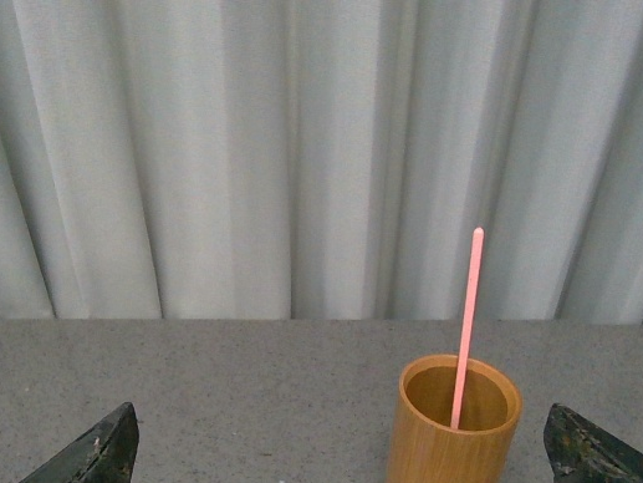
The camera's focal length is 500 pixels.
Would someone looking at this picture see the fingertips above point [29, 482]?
Yes.
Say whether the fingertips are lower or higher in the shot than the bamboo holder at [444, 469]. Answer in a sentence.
The fingertips are higher in the shot.
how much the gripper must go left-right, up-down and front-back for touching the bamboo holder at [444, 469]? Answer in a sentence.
Expressed in the hand's own frame, the displacement to the bamboo holder is 9.2 centimeters right, 18.7 centimeters down and 15.1 centimeters forward.
